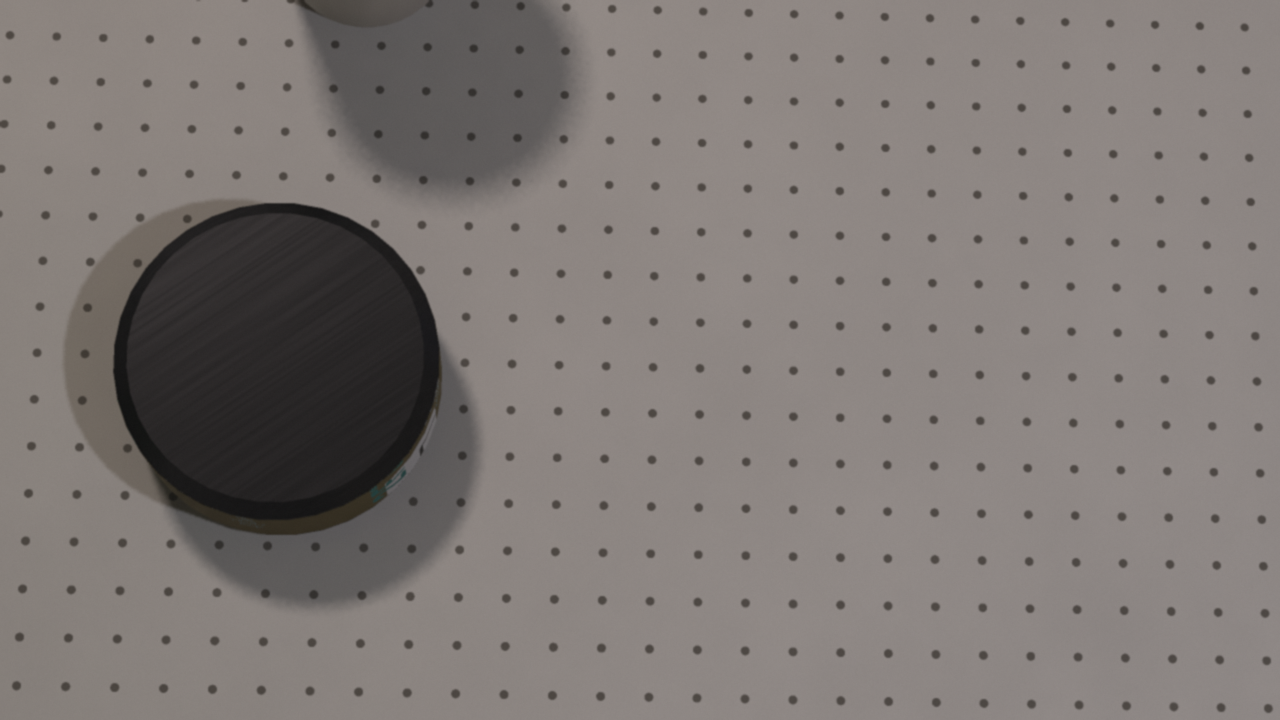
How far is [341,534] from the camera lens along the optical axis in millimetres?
738

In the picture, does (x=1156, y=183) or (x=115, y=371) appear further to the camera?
(x=1156, y=183)

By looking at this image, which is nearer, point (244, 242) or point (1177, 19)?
point (244, 242)

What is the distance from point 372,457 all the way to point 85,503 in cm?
8.6

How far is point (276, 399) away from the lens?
71.0 centimetres

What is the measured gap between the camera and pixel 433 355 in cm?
71.7

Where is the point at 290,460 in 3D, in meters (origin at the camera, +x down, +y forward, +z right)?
(0.026, 0.707, -0.090)

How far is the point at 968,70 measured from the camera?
0.775m

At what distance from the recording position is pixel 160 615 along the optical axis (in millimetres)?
731

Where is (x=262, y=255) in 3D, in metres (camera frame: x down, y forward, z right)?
(-0.027, 0.718, -0.099)

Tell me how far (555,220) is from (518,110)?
0.110ft

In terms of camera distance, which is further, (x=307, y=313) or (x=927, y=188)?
(x=927, y=188)

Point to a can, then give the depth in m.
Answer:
[279,368], 0.712 m

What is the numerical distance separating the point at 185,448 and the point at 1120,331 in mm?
258

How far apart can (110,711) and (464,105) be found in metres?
0.192

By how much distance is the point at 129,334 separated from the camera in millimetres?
711

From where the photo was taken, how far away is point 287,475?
2.315 feet

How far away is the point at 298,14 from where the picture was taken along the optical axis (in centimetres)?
76.9
